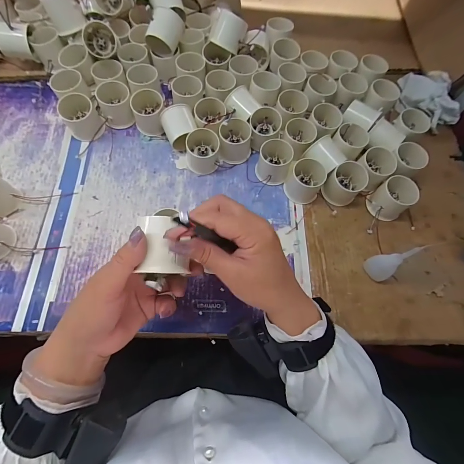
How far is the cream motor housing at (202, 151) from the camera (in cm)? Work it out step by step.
Edges: (202, 127), (202, 175)
Actual size ≈ 7.7 cm
Apparent size = 175 - 127 = 48 px
Focal length ≈ 270 px
Depth = focal length · actual size / apparent size = 270 · 7.7 / 48 = 43.3 cm
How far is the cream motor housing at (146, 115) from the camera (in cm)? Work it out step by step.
Edges: (146, 88), (146, 136)
Actual size ≈ 7.9 cm
Apparent size = 136 - 88 = 48 px
Depth = focal length · actual size / apparent size = 270 · 7.9 / 48 = 44.4 cm
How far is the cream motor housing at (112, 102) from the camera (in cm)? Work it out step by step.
Edges: (109, 80), (118, 129)
Actual size ≈ 8.2 cm
Apparent size = √((118 - 109)² + (129 - 80)²) = 50 px
Depth = focal length · actual size / apparent size = 270 · 8.2 / 50 = 44.3 cm
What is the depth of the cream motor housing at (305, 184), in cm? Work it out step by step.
Edges: (315, 160), (294, 203)
Actual size ≈ 7.6 cm
Apparent size = √((315 - 294)² + (203 - 160)²) = 48 px
Depth = focal length · actual size / apparent size = 270 · 7.6 / 48 = 42.8 cm
